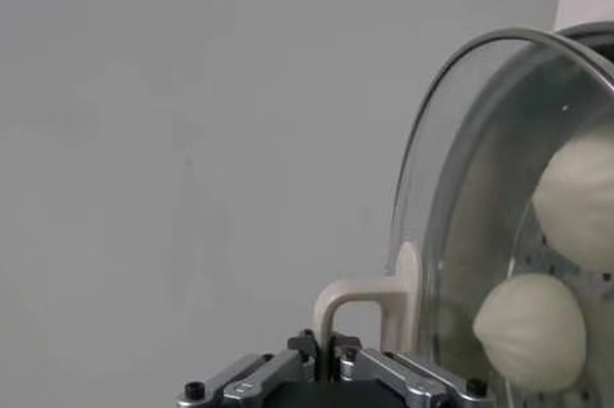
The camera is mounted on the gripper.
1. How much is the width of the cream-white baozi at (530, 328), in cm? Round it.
6 cm
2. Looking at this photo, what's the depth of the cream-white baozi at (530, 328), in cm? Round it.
26 cm
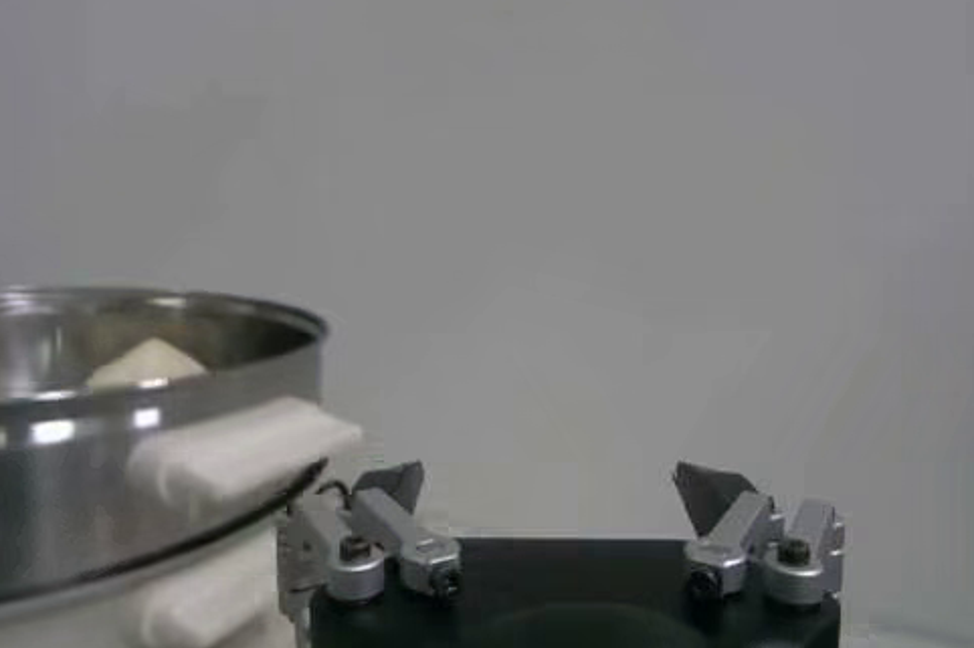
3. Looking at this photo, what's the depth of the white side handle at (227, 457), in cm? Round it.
24 cm
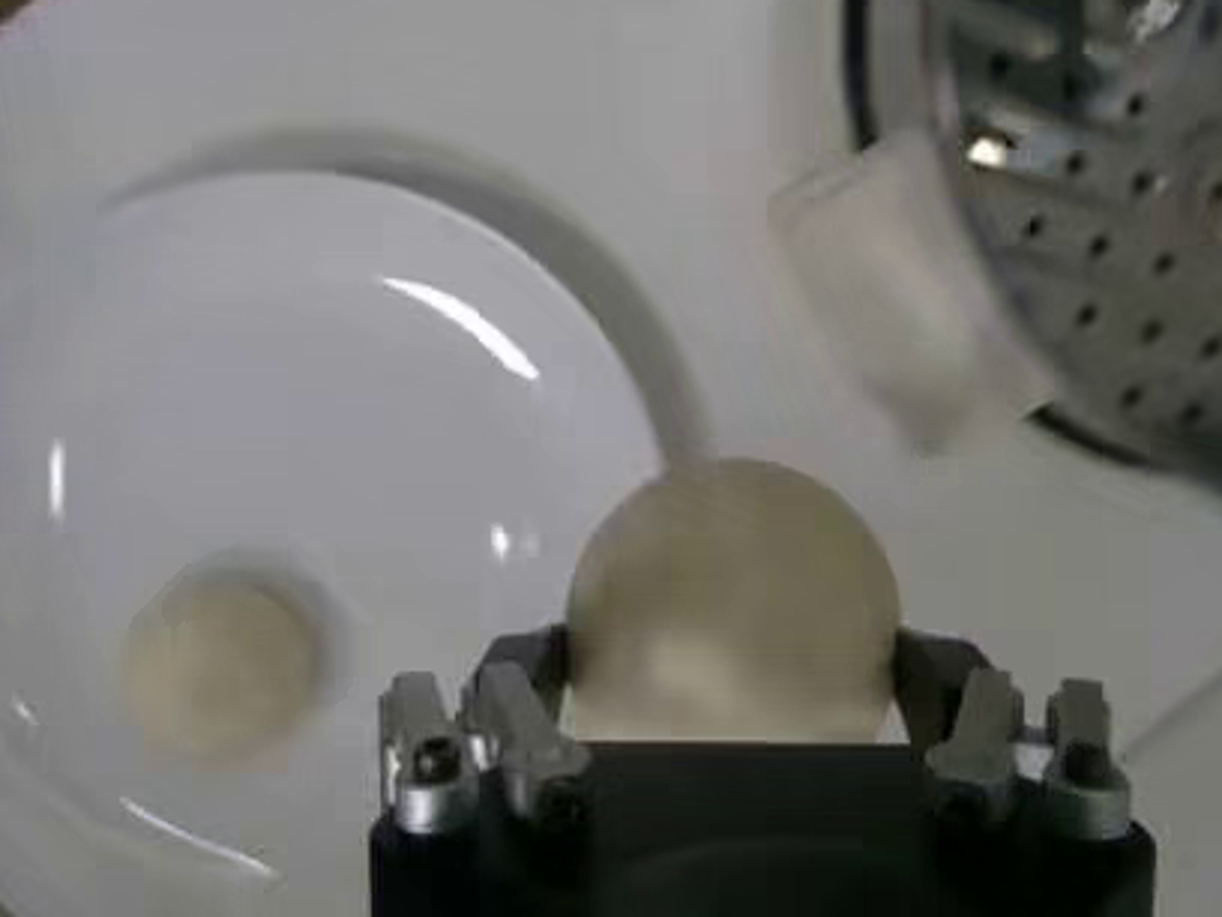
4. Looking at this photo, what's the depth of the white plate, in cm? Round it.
44 cm
